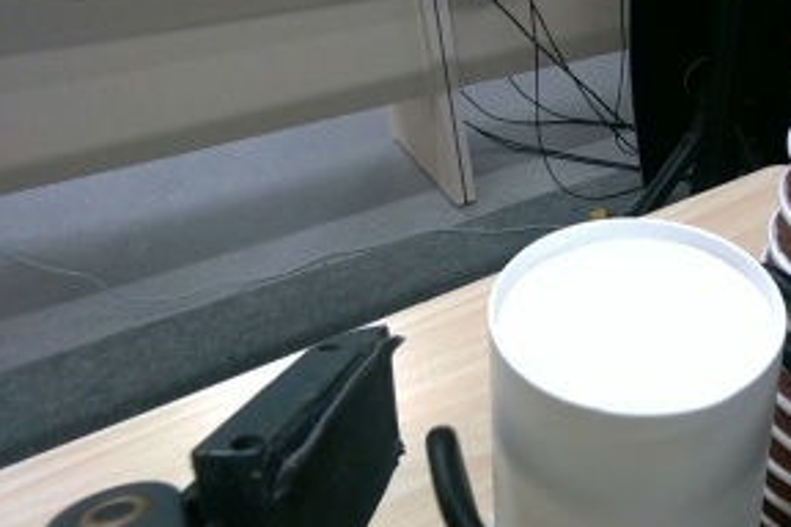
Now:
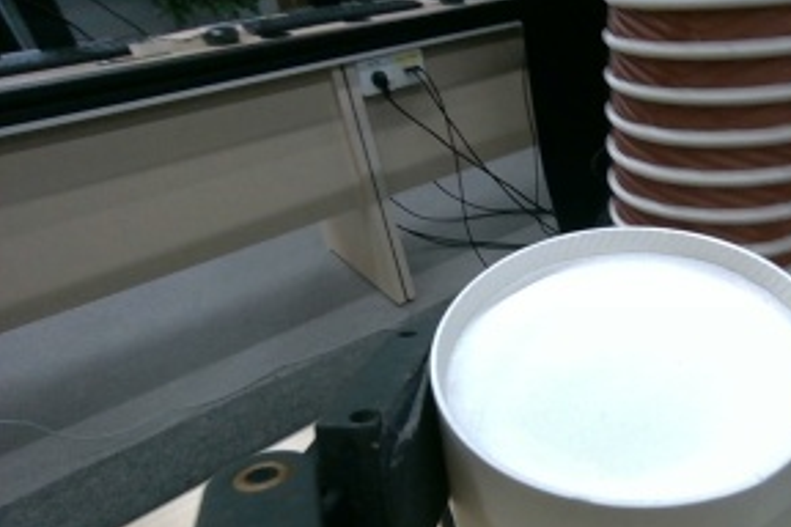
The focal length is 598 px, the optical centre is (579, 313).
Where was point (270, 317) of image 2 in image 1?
[327, 201]
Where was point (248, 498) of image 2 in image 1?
on the gripper
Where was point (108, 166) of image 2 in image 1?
[169, 15]
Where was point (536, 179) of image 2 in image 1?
[620, 88]
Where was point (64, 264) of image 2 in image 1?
[123, 118]
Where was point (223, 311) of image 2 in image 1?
[282, 189]
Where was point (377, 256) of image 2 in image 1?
[441, 152]
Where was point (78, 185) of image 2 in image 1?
[138, 33]
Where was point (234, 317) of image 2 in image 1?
[292, 196]
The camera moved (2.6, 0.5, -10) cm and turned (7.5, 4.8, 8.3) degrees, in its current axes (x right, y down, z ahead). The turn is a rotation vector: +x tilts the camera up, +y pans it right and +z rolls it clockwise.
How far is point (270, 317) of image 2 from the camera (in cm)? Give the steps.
Match in image 1: (327, 201)
Lens distortion: small
Corrected for the turn = (327, 201) rotated by (-7.5, -4.8, -8.3) degrees = (261, 319)
Disparity in x = 261 - 270 = -9 px, too small to triangulate
Estimated depth: about 183.7 cm
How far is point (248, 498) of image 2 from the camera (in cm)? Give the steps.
Match in image 1: it moves with the camera, so can't triangulate
Estimated depth: about 6.4 cm
